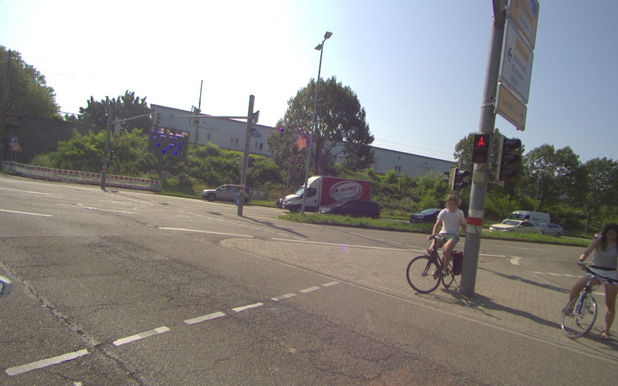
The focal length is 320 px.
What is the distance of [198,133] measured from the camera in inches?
2697

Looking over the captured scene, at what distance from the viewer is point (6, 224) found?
734 centimetres

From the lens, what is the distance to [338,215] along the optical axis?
764 inches

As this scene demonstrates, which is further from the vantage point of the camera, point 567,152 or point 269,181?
point 567,152

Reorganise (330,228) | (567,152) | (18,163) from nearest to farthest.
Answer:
(330,228)
(18,163)
(567,152)

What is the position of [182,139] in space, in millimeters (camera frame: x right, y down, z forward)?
(-13763, -6446, 34299)

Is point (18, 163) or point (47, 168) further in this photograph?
point (18, 163)

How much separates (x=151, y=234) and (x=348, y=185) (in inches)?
689

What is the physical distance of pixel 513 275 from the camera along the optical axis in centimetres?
969

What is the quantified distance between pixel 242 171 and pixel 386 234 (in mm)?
23697

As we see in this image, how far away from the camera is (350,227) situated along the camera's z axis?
18.1 meters

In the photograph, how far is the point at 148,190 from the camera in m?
30.1

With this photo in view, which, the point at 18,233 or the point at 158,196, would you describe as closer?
the point at 18,233

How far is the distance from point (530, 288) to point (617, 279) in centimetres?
362

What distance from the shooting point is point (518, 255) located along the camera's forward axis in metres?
15.1

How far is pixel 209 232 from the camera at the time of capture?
398 inches

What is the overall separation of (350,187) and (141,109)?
156 feet

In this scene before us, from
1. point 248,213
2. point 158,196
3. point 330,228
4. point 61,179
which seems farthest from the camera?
point 61,179

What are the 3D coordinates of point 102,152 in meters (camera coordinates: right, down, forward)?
(-21.59, -4.91, 32.98)

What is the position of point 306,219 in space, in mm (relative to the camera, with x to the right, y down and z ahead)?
(-230, 968, 17911)

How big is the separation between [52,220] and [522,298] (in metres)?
11.8

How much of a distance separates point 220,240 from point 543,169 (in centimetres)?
5288

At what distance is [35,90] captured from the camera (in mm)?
64081
